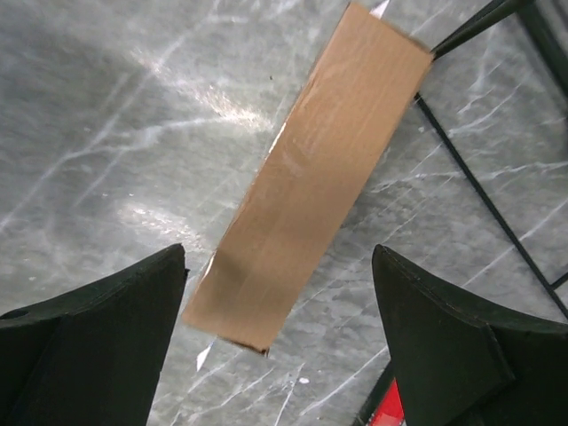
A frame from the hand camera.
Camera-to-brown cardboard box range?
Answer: 16.9 centimeters.
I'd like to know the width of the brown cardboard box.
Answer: 5.0 centimeters.
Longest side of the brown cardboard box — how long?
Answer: 17.7 centimeters.
